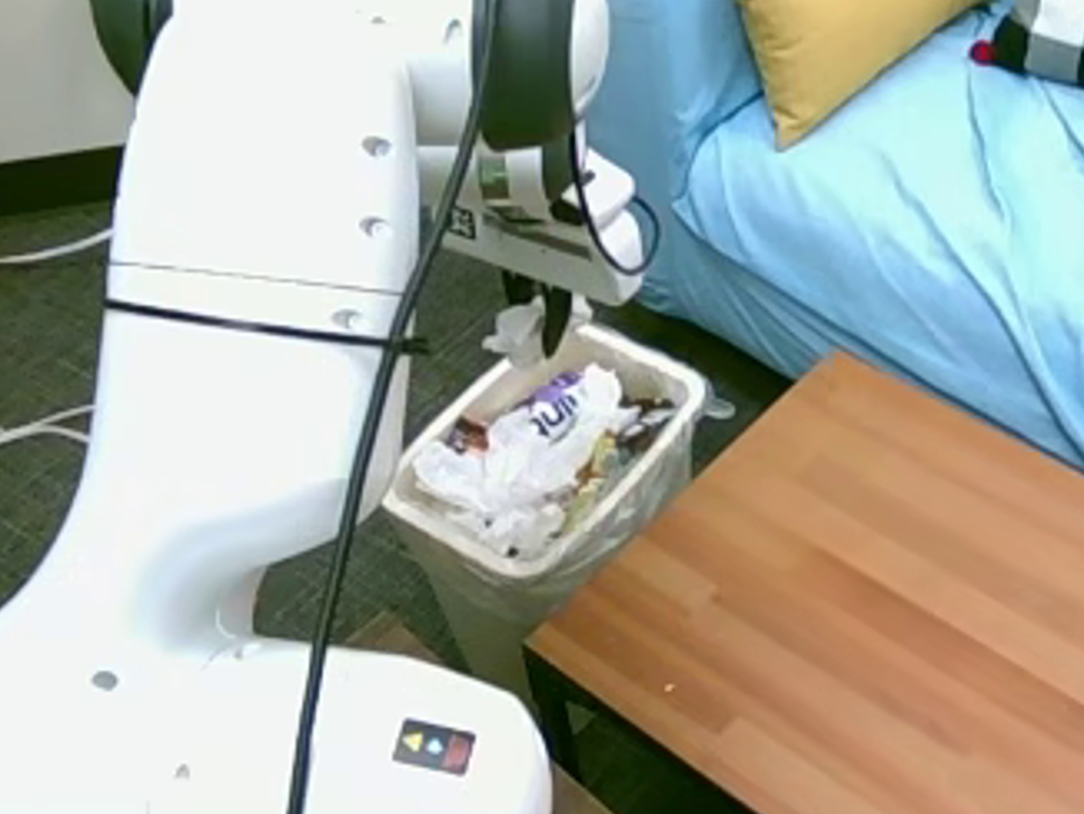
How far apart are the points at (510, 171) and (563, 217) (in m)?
0.125
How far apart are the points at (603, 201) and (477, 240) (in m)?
0.152
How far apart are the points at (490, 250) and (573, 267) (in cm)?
9.0
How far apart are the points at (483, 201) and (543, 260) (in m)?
0.168
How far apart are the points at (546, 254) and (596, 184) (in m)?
0.084
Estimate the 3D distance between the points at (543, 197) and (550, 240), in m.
0.152
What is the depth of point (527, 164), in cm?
92.6
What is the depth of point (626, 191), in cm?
106.8
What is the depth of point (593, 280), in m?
1.099
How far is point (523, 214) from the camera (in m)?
1.059
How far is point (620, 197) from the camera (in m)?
1.060
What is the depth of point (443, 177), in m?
0.929
